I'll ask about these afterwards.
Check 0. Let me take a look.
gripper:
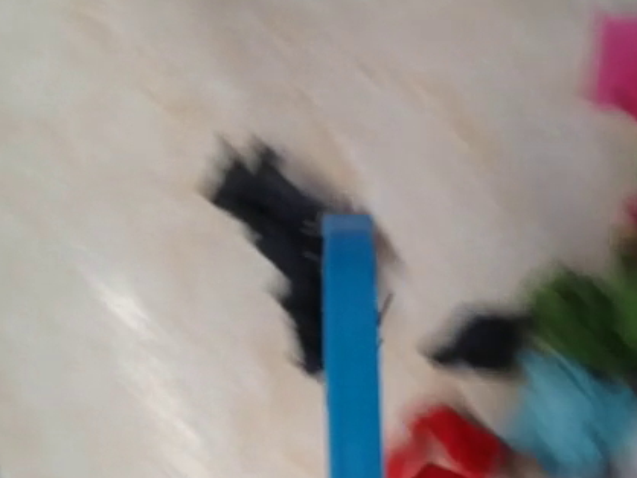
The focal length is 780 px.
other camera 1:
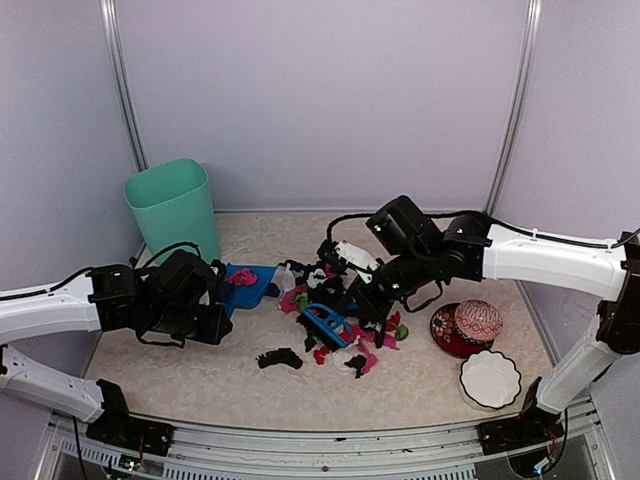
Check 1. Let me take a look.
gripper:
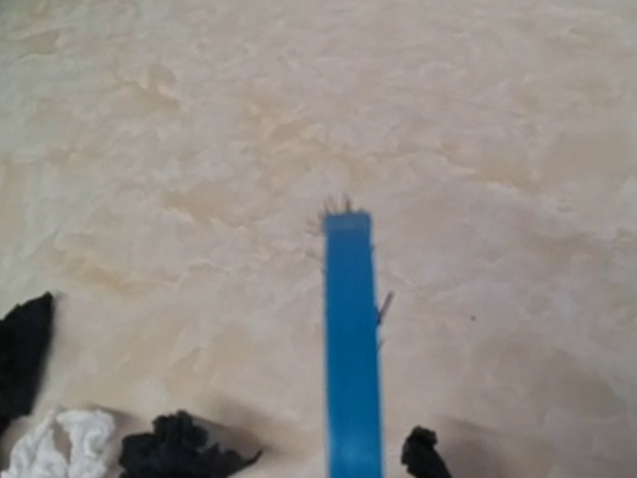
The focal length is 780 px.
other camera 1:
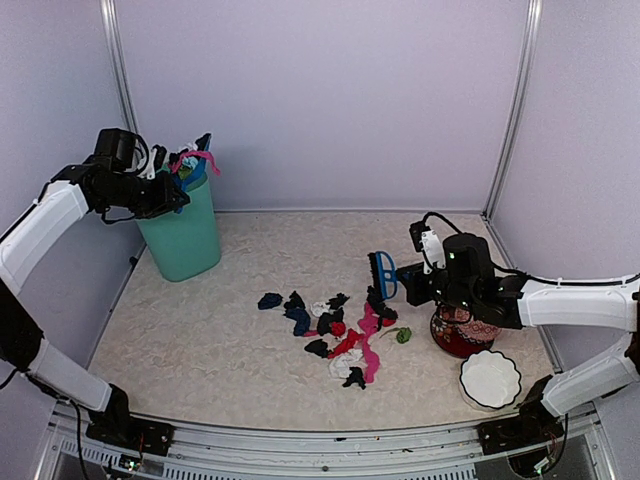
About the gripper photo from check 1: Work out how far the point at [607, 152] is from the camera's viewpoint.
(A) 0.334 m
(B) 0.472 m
A
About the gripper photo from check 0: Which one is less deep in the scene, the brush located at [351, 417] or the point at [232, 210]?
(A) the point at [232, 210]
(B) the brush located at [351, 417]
B
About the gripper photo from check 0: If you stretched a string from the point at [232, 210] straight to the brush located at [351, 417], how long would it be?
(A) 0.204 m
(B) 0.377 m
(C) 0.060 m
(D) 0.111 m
A
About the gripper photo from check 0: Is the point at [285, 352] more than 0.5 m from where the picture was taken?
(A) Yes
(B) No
B
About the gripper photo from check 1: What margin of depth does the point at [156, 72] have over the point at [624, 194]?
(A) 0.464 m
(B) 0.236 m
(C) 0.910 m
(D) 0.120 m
D
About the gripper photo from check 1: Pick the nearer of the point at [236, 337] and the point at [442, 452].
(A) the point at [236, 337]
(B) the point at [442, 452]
B
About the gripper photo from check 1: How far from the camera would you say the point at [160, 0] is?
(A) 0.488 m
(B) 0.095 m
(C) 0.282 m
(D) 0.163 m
A
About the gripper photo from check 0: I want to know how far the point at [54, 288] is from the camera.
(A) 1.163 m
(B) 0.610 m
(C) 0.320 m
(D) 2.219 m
C
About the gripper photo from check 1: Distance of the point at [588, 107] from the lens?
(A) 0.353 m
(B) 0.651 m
A
